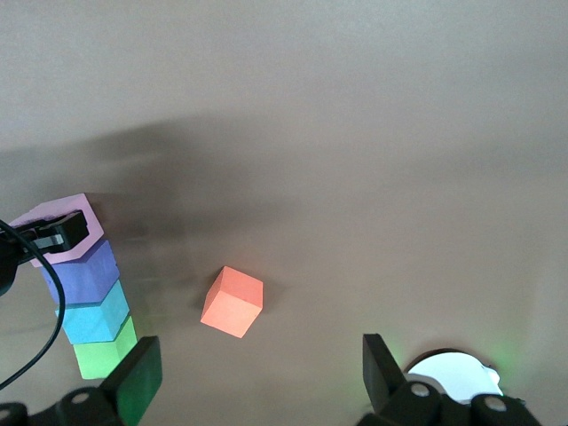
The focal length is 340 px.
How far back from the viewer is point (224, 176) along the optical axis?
429 mm

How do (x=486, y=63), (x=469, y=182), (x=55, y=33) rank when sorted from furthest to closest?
(x=469, y=182)
(x=486, y=63)
(x=55, y=33)

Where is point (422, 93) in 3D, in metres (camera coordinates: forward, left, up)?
(0.396, -0.157, 0.140)

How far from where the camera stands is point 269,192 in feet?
1.445

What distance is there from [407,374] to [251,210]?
1.288ft

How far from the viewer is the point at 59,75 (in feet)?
1.227

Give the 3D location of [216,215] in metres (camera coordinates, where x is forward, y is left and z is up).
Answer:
(0.452, 0.091, -0.001)

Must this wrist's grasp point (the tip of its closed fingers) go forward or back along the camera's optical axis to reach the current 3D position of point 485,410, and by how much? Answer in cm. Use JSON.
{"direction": "back", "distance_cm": 7.0}

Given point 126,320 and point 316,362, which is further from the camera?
point 316,362

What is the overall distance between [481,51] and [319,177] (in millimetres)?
228

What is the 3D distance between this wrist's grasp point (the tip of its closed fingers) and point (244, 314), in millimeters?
296

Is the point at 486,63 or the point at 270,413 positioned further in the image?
the point at 270,413

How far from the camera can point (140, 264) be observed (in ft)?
1.574

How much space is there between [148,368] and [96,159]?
0.354 m

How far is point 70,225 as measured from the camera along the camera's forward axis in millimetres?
352

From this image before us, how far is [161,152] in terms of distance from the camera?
41.4 cm

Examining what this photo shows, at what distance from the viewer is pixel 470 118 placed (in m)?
0.410

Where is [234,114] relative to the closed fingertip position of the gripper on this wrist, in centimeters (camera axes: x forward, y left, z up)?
(23.5, 4.9, 17.5)

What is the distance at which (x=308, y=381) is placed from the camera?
591mm

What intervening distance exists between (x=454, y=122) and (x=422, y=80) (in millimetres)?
68

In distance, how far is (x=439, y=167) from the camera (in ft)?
1.426

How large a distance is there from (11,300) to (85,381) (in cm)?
18.0

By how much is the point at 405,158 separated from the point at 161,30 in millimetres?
314

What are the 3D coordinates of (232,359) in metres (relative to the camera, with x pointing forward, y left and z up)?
(0.563, 0.088, -0.240)

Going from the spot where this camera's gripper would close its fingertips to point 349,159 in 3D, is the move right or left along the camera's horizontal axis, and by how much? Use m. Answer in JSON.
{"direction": "right", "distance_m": 0.089}

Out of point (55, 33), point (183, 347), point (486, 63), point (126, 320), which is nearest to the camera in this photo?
point (55, 33)

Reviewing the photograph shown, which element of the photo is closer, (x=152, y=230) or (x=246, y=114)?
(x=246, y=114)
